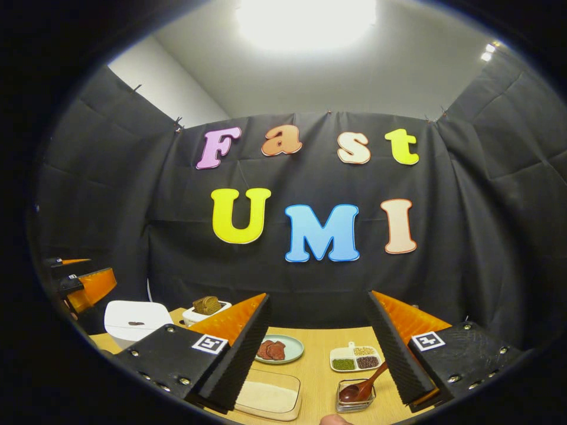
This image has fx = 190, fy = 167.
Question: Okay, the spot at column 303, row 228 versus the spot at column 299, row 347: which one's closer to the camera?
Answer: the spot at column 299, row 347

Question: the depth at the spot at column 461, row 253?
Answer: about 0.58 m

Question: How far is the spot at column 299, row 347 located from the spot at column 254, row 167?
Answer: about 1.00 m

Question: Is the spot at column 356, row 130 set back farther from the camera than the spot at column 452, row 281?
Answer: yep

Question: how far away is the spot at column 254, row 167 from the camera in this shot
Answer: about 1.03 m

